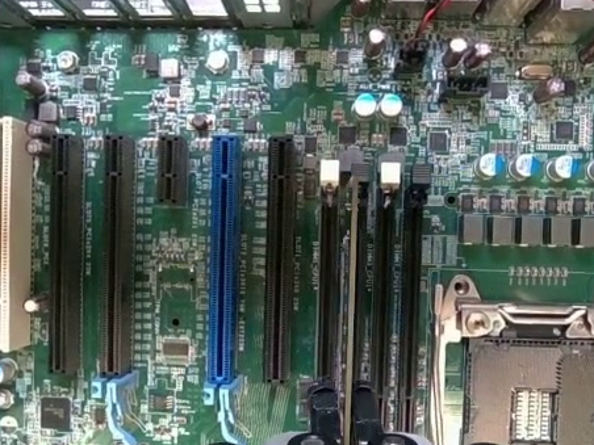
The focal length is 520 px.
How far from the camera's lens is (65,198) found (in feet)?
0.630

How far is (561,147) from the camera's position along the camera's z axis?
0.630 ft

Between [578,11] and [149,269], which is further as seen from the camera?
[149,269]

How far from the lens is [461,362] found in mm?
189

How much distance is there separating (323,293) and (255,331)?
0.100 feet

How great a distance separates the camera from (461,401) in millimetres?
188

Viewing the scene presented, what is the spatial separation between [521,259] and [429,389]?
0.059 m

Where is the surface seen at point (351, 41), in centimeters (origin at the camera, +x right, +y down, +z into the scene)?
(2.1, -6.8, 19.9)

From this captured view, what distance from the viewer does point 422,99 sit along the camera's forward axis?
196 mm

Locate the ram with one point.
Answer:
(352,331)

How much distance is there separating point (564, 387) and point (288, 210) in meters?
0.121

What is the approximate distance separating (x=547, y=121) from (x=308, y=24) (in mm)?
97

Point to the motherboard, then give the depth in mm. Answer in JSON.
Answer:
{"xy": [184, 331], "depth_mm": 197}

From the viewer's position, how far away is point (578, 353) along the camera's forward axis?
0.610 ft

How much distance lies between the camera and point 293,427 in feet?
0.633

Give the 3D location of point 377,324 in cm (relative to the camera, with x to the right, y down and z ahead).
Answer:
(3.0, 3.8, 19.0)

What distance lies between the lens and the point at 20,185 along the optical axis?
19.3cm

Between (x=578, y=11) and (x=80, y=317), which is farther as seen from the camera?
(x=80, y=317)
